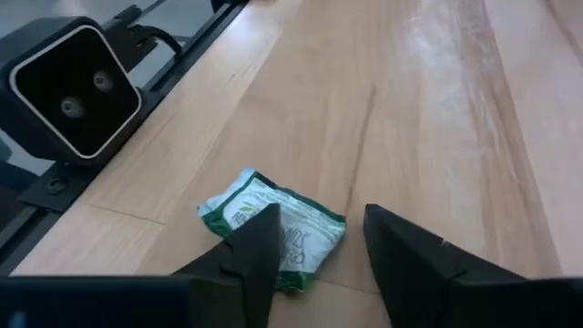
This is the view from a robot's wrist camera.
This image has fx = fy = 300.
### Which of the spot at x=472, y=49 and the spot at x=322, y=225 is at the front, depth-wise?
the spot at x=322, y=225

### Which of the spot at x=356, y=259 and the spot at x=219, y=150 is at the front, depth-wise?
the spot at x=356, y=259

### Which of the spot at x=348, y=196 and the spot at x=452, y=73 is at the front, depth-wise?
the spot at x=348, y=196

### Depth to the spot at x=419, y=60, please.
148 millimetres

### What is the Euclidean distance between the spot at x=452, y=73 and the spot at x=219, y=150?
116 millimetres

